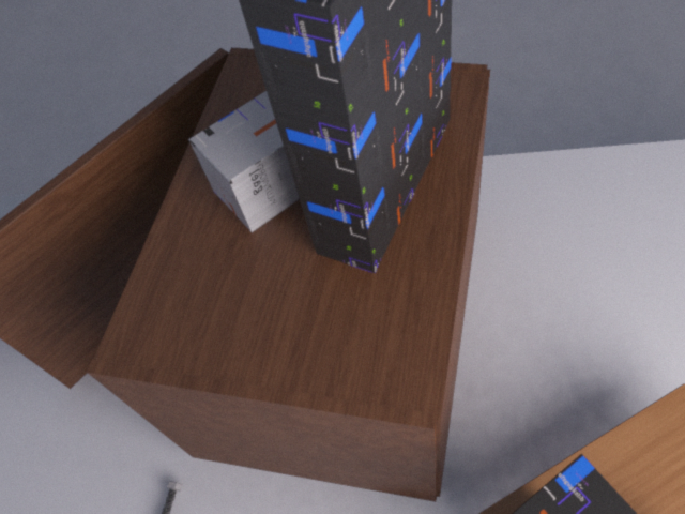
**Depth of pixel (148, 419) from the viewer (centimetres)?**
Around 64.3 cm.

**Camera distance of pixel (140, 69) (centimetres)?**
I'd say 227.6 cm.

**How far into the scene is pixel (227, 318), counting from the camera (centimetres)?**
It's 55.2 cm away.

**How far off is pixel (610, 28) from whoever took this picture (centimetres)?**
210.3 cm.

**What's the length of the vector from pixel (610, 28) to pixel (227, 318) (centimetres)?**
201.3 cm

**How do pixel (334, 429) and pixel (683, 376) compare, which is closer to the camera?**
Pixel (334, 429) is closer.

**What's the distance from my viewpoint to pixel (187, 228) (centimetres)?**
About 60.8 cm.

